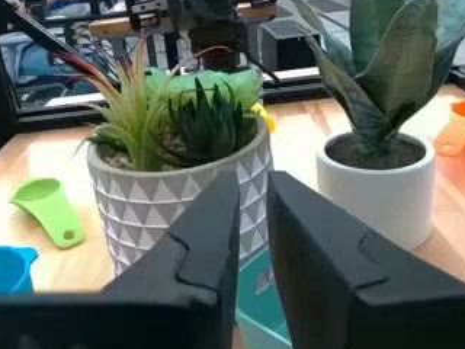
[request] If a crop mistakenly cut the part of the patterned pot at pixel column 144, row 198 out of the photo, which half was removed, left or right?
[reply] left
[request] Would a small pan to the right move the patterned pot at pixel column 144, row 198 closer to the edge of the picture?
[reply] yes
